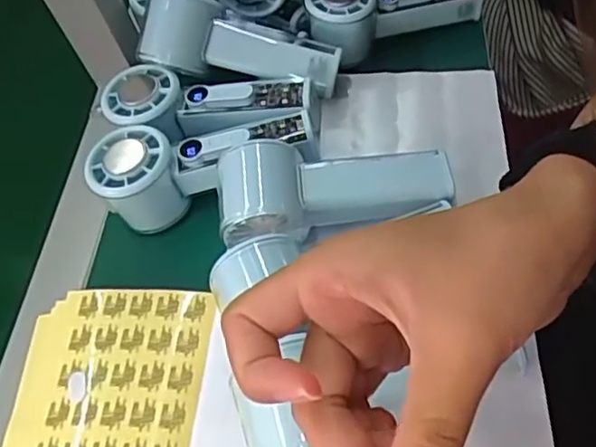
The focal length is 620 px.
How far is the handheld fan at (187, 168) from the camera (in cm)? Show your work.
Edge pixels: (85, 180), (318, 158)
Real size: about 16.6 cm
Size in the image = sqrt((318 - 85)^2 + (180 - 158)^2) = 234 px
Depth = focal length * real size / size in the image = 620 * 16.6 / 234 = 44.0 cm
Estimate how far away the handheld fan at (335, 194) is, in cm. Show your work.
Edge pixels: (218, 197), (450, 168)
Real size: about 15.9 cm
Size in the image = sqrt((450 - 218)^2 + (197 - 168)^2) = 234 px
Depth = focal length * real size / size in the image = 620 * 15.9 / 234 = 42.1 cm
